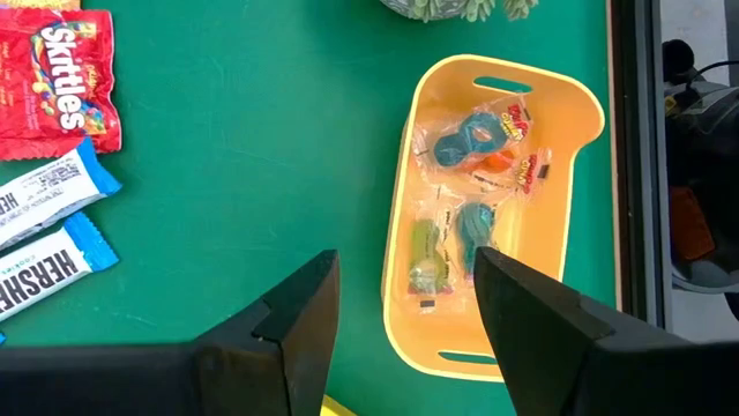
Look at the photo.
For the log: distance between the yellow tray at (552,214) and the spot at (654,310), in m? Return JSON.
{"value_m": 0.105}
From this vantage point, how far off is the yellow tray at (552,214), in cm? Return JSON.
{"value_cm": 21.8}
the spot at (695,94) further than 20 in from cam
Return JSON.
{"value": true}
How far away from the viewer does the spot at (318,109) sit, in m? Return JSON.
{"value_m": 0.232}
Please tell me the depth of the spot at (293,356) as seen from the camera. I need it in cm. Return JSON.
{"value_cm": 6.3}
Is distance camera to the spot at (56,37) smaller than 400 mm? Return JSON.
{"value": true}
